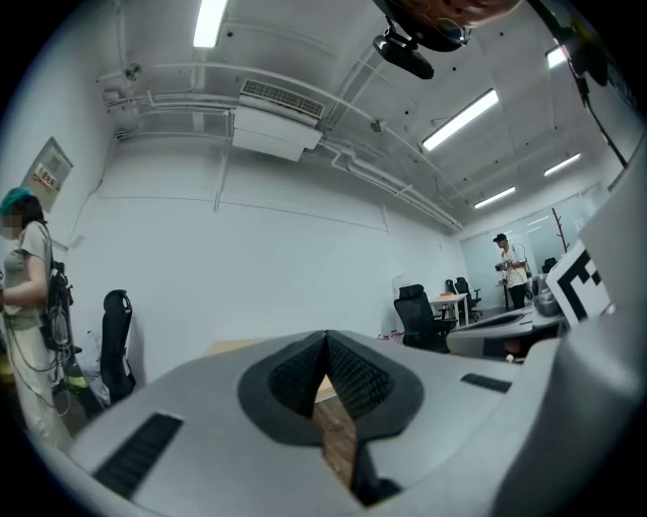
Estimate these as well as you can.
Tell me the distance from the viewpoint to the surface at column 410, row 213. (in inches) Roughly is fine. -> 119 in.
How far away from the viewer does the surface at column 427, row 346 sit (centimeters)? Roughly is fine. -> 140 cm.
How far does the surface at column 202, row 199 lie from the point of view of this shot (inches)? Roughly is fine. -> 47 in.
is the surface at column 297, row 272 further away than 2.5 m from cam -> No.
